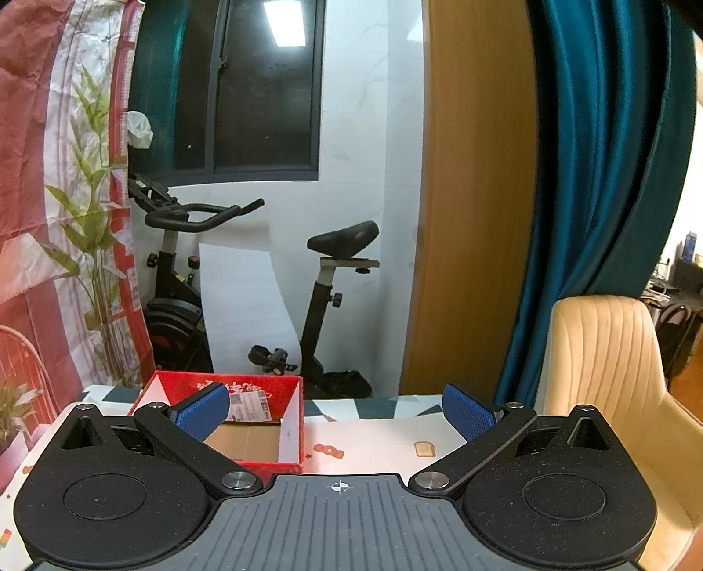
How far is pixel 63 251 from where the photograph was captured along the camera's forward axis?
59.1 centimetres

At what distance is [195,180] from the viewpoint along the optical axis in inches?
52.40

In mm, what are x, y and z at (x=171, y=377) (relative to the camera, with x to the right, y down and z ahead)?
(-336, 142, 596)

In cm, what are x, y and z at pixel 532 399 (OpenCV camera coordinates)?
(52.2, 24.8, 74.4)

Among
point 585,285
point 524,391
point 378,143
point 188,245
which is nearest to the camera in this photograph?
point 585,285

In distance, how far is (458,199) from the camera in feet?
2.425

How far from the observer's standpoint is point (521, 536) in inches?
1.57

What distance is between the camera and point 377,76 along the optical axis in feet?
3.685

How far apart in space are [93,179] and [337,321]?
114.4 centimetres

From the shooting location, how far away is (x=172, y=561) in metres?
0.036

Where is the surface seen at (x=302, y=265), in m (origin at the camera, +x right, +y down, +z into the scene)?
(-0.146, -0.179, 1.382)

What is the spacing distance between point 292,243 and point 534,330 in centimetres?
97.9

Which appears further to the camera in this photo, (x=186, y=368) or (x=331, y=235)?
(x=186, y=368)

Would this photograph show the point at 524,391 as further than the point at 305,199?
No

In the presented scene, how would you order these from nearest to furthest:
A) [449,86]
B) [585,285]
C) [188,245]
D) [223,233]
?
[585,285]
[449,86]
[188,245]
[223,233]

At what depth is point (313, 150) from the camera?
1.348 m

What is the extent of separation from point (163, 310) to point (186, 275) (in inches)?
6.28

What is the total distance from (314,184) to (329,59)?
574 millimetres

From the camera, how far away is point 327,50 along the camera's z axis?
1.073m

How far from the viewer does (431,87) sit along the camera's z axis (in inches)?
25.05

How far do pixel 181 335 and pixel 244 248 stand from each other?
1.478ft

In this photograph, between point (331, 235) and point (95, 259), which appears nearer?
point (95, 259)

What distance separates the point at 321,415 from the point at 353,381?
32.11 inches
